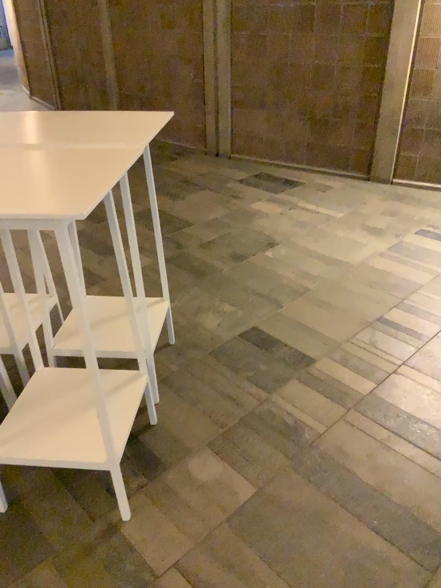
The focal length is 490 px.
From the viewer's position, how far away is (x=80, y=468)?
167cm

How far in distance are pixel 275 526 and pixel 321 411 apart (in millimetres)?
619

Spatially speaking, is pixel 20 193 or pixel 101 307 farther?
pixel 101 307

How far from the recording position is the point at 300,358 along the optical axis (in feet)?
8.26

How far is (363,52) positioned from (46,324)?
3.91m

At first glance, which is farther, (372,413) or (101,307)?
(101,307)

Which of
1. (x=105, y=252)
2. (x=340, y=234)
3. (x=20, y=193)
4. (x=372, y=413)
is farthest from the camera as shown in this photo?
(x=340, y=234)

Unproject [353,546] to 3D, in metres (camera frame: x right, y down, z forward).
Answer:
(0.45, 0.87, 1.63)

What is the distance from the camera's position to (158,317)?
2.35 metres

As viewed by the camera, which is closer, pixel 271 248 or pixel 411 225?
pixel 271 248

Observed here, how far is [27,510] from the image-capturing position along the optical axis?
1.77 m

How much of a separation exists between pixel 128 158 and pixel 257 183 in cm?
361

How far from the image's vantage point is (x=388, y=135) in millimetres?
4637

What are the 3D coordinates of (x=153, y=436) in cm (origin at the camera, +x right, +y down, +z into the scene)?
(-28, 63, 207)

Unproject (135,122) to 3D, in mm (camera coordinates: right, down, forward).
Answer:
(-343, -678, 1994)

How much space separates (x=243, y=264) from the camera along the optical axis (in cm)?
344

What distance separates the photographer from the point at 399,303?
9.66ft

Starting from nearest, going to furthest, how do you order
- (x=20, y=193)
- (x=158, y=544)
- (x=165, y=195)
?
(x=20, y=193)
(x=158, y=544)
(x=165, y=195)

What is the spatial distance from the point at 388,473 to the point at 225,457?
0.63 m

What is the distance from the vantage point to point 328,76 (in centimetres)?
475

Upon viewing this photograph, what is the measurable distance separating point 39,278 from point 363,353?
163cm

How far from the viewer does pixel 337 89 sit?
4.75 metres

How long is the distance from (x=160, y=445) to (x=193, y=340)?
752mm
